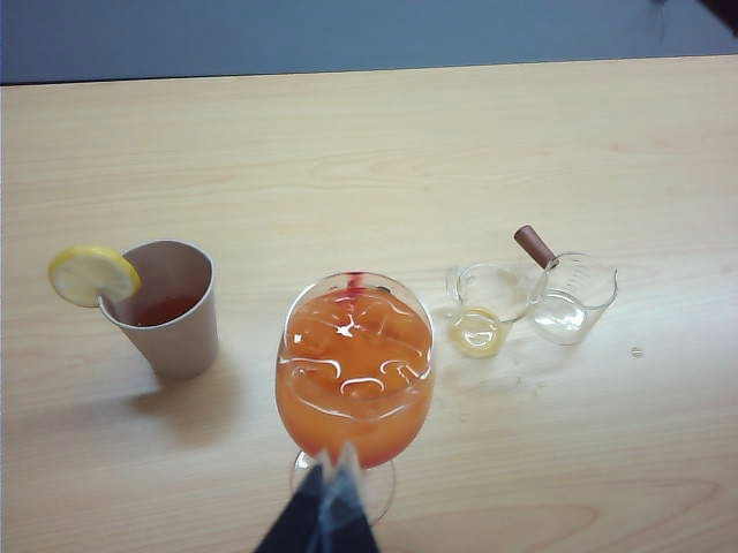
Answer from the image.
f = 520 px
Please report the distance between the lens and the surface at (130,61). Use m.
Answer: Around 0.777 meters.
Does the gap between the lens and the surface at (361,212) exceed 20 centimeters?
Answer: yes
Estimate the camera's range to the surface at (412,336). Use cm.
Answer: I'd say 23.9 centimeters.
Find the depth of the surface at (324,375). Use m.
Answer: Looks like 0.222 meters.
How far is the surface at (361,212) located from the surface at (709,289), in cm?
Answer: 35.5 centimeters or so.
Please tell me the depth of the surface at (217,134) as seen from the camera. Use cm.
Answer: Roughly 60.1 centimeters from the viewpoint.
